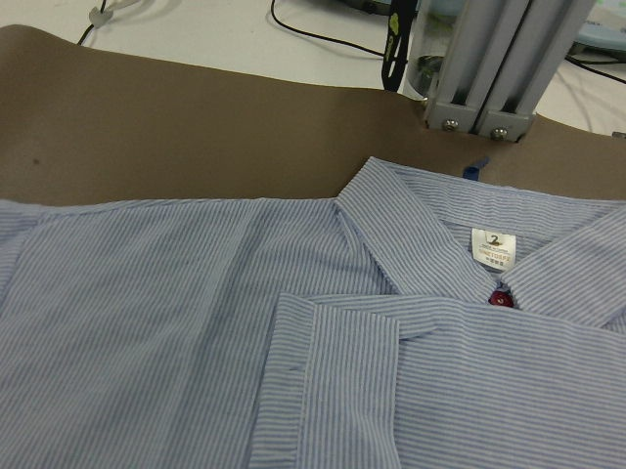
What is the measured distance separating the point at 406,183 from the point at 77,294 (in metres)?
0.20

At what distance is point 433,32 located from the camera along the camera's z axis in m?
0.30

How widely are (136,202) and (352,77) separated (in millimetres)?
319

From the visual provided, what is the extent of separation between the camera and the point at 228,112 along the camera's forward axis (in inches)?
12.76

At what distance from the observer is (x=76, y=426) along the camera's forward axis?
20.5cm

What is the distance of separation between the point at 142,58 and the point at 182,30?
0.733 ft

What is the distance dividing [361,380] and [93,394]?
0.417ft

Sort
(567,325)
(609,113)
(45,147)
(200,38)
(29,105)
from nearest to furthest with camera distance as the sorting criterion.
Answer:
(567,325) < (45,147) < (29,105) < (609,113) < (200,38)

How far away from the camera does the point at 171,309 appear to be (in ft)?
0.79

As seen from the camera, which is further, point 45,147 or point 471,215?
point 45,147

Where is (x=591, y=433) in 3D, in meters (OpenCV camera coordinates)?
(0.129, 0.093, 0.209)

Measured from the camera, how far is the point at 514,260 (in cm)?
26.1

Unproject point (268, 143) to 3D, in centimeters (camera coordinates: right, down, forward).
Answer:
(-3.1, -6.1, 30.9)

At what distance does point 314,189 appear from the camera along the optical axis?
0.946 ft

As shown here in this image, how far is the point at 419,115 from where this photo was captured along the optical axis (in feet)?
1.04

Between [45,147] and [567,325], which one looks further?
[45,147]

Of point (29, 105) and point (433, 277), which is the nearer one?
point (433, 277)

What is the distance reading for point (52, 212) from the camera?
0.887 ft

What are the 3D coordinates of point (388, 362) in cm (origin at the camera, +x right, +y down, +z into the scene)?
(3.7, 6.4, 22.3)

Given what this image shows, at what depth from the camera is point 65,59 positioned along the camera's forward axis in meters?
0.35

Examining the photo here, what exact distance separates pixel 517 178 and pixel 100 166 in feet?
0.89

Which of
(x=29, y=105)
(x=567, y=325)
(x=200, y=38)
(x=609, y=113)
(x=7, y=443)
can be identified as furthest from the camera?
(x=200, y=38)

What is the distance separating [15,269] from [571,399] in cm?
29.6
